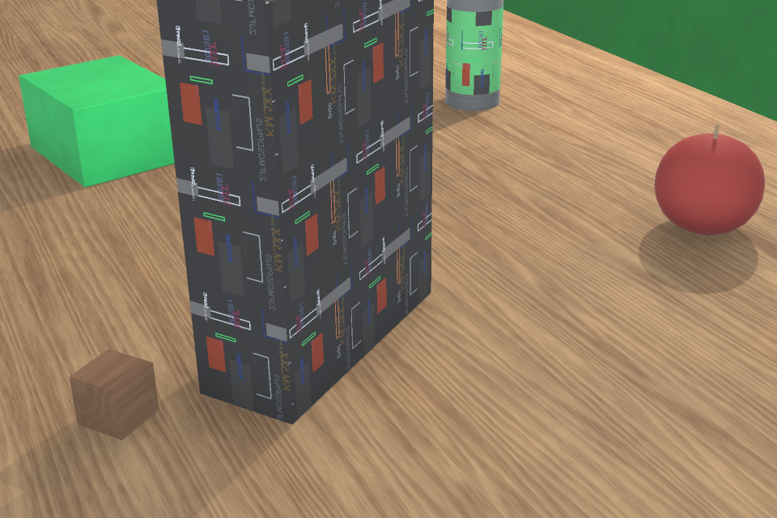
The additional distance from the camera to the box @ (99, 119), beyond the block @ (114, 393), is 28.0 cm.
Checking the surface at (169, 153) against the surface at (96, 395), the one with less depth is the surface at (96, 395).
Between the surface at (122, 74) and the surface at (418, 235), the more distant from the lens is the surface at (122, 74).
